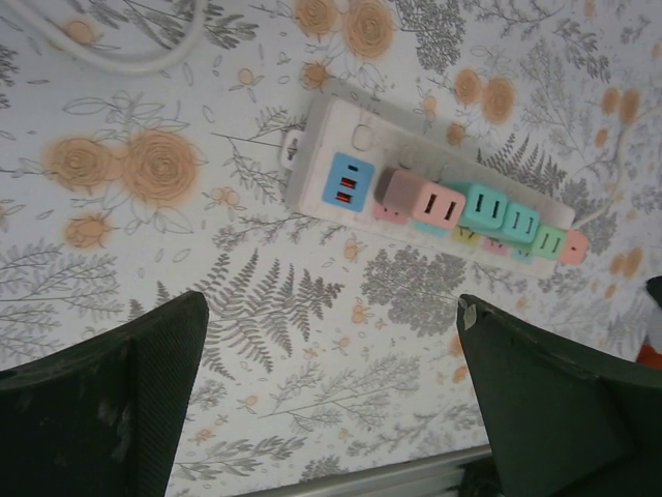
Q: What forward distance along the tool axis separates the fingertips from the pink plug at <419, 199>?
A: 4.0 inches.
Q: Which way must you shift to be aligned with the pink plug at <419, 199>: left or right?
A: Right.
